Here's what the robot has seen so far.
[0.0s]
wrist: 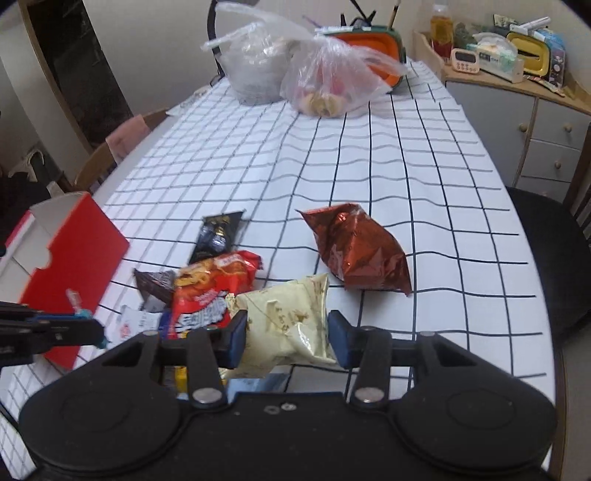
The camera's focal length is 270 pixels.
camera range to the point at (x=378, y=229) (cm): 21
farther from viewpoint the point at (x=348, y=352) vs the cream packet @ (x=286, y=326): cream packet @ (x=286, y=326)
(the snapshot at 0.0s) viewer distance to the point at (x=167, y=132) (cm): 60
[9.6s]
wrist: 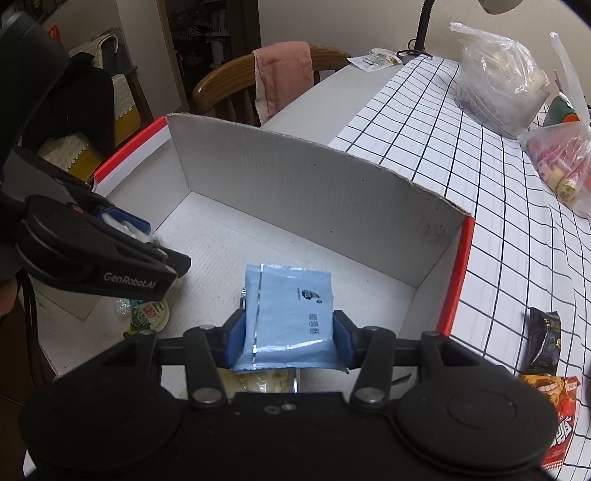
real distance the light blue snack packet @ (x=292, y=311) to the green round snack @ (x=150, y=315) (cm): 15
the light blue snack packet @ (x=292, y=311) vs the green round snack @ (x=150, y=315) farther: green round snack
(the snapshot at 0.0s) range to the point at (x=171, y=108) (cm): 78
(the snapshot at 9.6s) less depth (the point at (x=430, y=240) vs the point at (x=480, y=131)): point at (x=430, y=240)
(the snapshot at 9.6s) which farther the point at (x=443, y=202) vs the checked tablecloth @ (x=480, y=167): checked tablecloth @ (x=480, y=167)
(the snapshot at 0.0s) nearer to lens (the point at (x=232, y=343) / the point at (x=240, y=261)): point at (x=232, y=343)
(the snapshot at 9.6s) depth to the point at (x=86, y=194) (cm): 15
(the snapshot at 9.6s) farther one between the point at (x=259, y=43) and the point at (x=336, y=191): point at (x=259, y=43)
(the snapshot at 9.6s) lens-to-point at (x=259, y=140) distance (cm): 20
